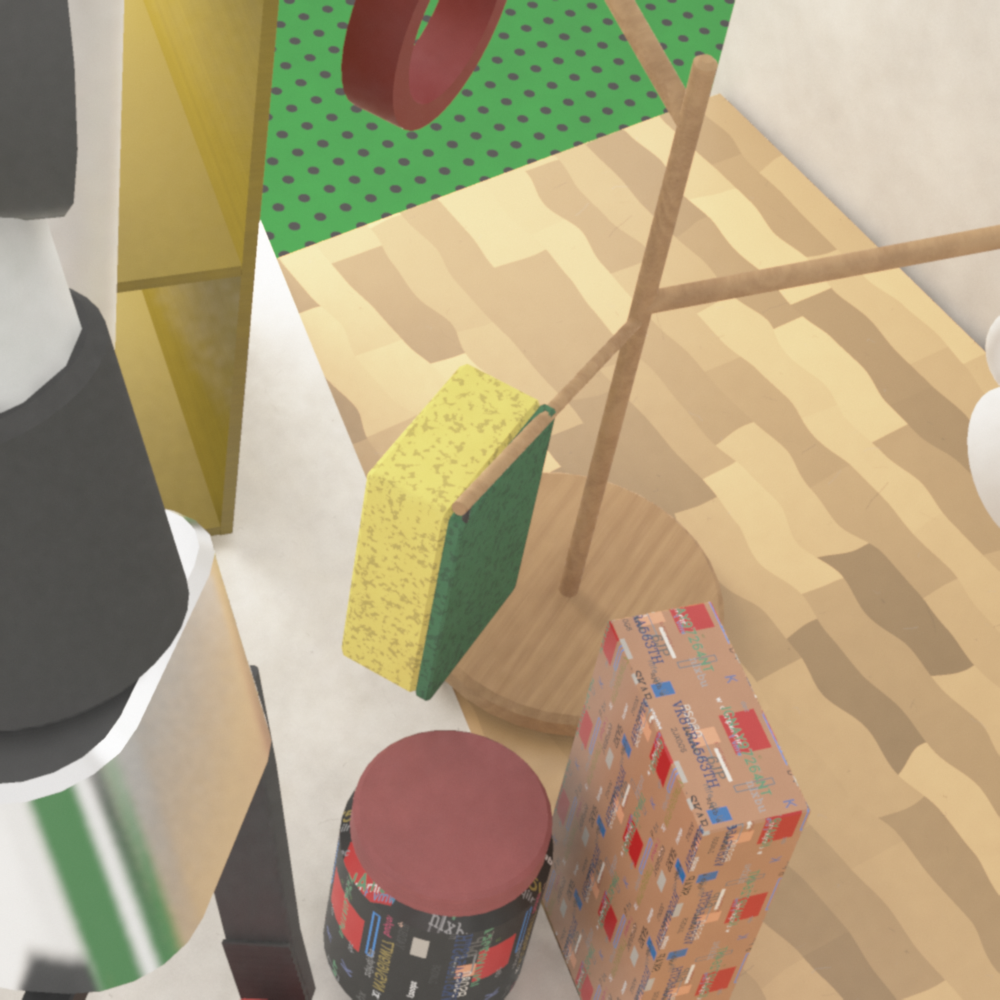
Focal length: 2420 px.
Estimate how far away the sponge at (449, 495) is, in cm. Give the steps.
Actual span ≈ 12.4 cm
Opposite edges: (404, 688), (479, 370)
Span in the image = sqrt((479 - 404)^2 + (688 - 370)^2) = 327 px
Depth = focal length * actual span / span in the image = 2420 * 12.4 / 327 = 91.8 cm
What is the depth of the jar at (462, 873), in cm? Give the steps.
Actual span ≈ 7.7 cm
Opposite edges: (336, 853), (544, 887)
Span in the image = sqrt((544 - 336)^2 + (887 - 853)^2) = 211 px
Depth = focal length * actual span / span in the image = 2420 * 7.7 / 211 = 88.3 cm
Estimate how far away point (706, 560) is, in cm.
108.2
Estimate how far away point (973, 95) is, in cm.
116.2
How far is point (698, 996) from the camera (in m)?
0.894
